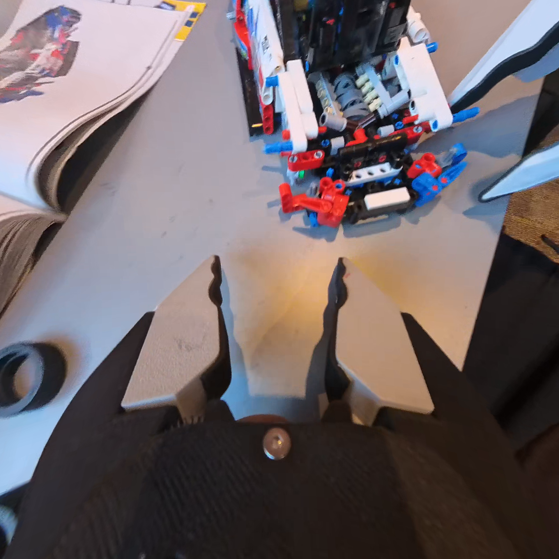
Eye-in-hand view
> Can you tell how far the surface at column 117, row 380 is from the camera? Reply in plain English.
I'd say 0.066 m.
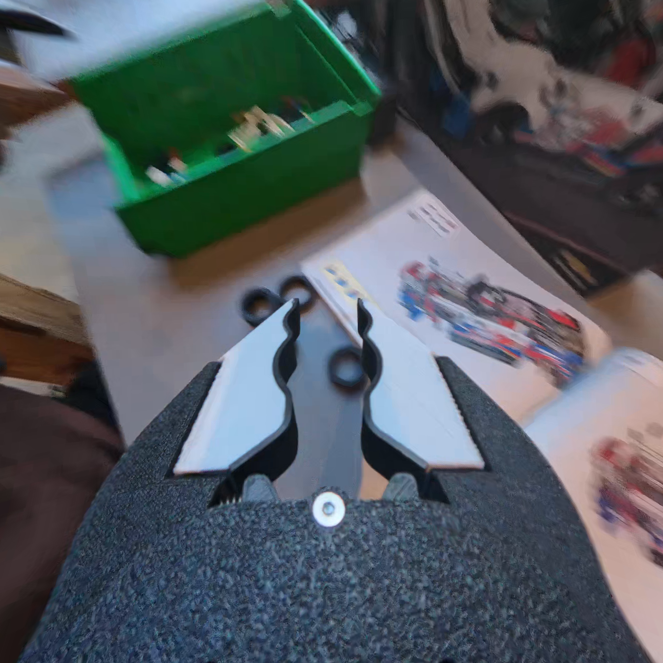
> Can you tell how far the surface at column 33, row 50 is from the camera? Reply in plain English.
I'd say 0.370 m.
